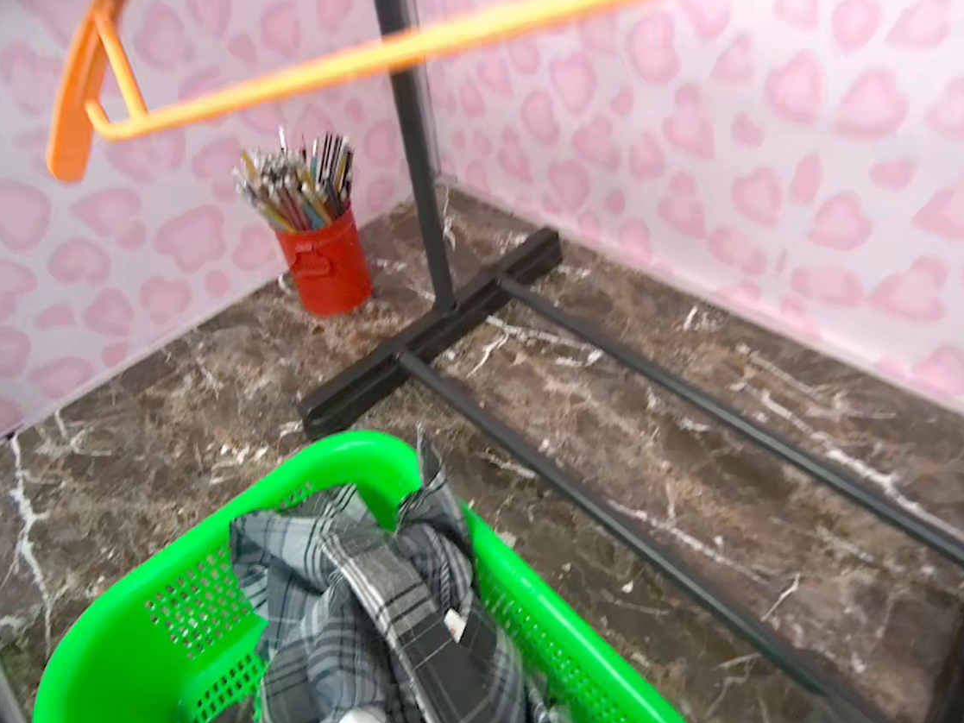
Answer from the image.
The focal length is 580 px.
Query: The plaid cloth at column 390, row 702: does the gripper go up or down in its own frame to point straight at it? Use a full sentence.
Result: For pointing at the plaid cloth at column 390, row 702, the required vertical shift in the gripper's frame is down.
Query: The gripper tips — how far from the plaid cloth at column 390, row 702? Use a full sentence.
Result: The gap between the jaw tips and the plaid cloth at column 390, row 702 is about 9.6 in.
